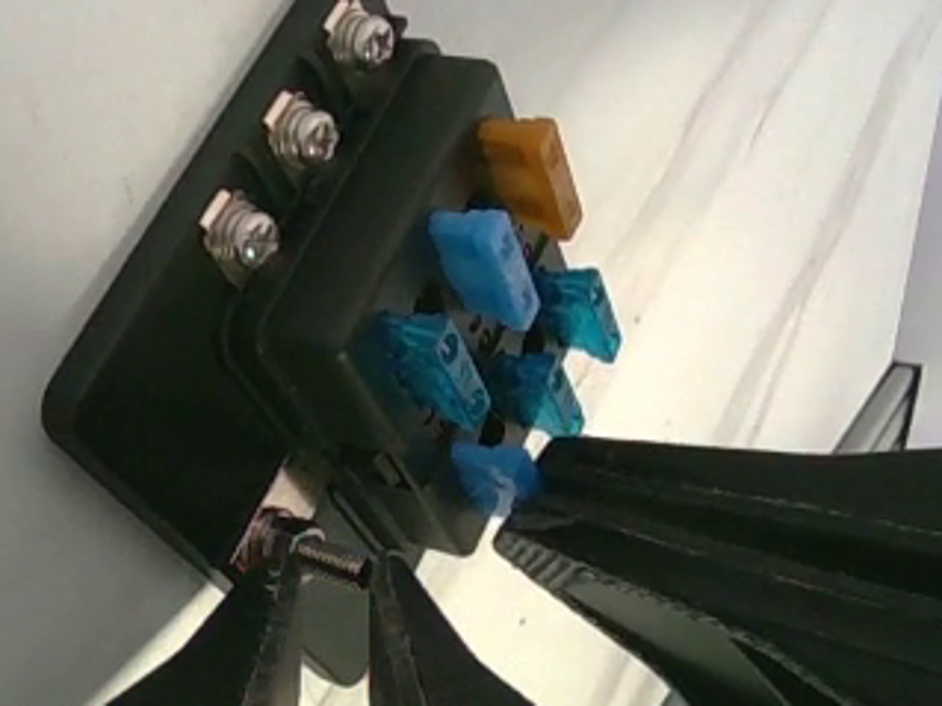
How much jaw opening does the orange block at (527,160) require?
10 millimeters
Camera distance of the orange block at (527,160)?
141 millimeters
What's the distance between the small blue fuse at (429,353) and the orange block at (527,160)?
28 millimeters
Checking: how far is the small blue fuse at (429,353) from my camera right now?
134 millimeters
